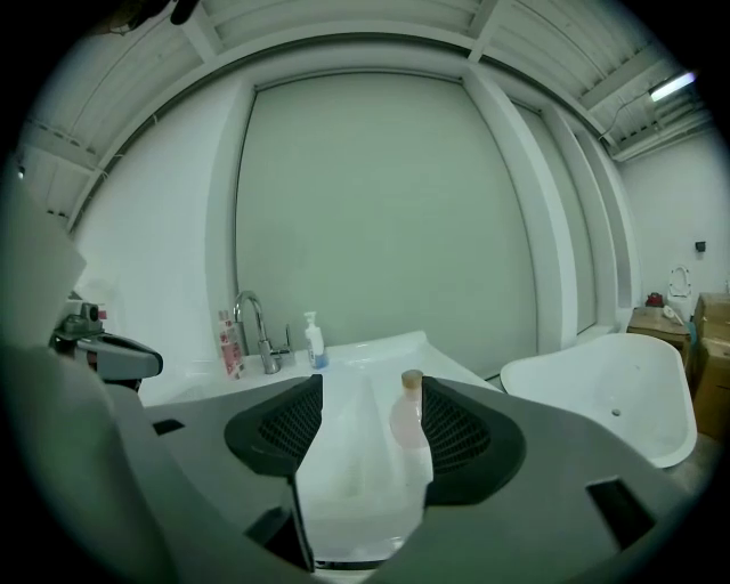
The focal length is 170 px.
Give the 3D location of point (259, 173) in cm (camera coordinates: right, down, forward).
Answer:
(-53.7, -58.5, 68.1)

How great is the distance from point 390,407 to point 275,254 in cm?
70.2

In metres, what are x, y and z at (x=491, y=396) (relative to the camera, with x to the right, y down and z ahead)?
(0.058, 0.049, 0.062)

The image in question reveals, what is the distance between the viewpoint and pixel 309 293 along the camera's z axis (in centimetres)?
69.4

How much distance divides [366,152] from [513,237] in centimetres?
90.3

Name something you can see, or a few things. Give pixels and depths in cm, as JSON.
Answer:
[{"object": "bottle", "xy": [410, 421], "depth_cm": 20.9}]

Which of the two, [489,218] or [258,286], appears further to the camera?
[489,218]

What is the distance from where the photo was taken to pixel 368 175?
710 mm

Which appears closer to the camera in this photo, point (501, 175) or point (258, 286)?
point (258, 286)

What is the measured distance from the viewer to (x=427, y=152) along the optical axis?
73.0 cm

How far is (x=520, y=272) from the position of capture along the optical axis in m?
0.77

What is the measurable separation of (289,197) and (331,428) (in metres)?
0.89

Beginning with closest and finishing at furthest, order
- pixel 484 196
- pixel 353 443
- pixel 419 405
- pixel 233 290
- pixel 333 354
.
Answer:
pixel 419 405
pixel 353 443
pixel 333 354
pixel 233 290
pixel 484 196

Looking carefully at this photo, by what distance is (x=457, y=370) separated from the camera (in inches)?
14.28

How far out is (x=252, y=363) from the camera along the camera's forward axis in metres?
0.51

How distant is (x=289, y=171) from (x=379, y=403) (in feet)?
3.19

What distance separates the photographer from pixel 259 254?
2.238ft

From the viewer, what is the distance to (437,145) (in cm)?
73.4
